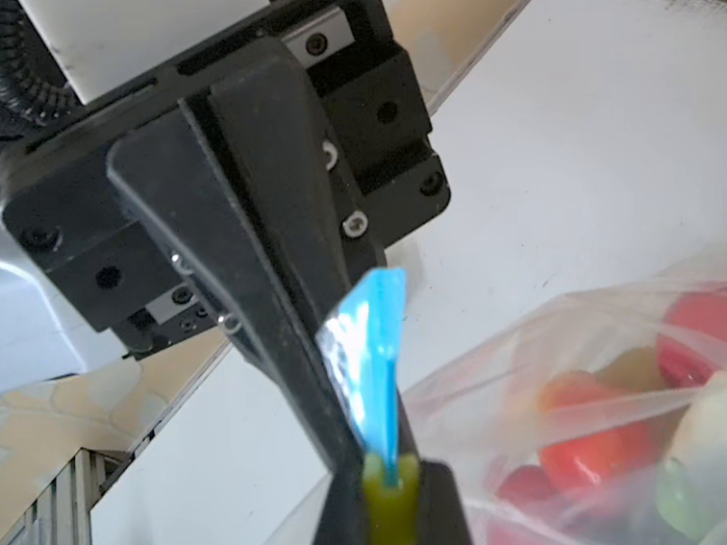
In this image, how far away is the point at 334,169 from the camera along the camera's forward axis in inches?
6.00

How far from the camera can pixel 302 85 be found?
13.6cm

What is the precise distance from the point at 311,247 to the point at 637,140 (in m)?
0.410

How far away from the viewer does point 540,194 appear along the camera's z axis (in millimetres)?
500

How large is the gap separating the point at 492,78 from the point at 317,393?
53.1 centimetres

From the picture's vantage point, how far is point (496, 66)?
0.593 meters

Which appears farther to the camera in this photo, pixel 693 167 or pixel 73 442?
pixel 73 442

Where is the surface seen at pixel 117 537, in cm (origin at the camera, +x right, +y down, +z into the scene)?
(-22.5, 22.1, 66.3)

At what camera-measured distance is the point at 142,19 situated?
13.6 centimetres

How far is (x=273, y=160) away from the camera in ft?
0.427

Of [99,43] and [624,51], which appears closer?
[99,43]

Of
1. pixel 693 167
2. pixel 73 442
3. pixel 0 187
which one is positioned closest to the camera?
pixel 0 187

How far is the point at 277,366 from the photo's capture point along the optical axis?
116mm

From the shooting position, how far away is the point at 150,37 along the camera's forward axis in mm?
139

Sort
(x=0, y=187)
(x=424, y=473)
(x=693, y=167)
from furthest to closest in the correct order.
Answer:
(x=693, y=167)
(x=0, y=187)
(x=424, y=473)

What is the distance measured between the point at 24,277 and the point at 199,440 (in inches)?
16.91

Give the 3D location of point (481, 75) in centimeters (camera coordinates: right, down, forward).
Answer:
(11.6, -18.1, 60.3)

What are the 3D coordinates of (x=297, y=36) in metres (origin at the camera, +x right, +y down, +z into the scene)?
(-0.016, -0.056, 0.155)

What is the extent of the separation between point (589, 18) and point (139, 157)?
0.512 metres

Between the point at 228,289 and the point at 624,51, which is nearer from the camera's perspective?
the point at 228,289

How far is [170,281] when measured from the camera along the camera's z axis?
0.181 meters

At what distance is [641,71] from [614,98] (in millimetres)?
29

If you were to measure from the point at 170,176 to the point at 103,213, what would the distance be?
2.8 cm
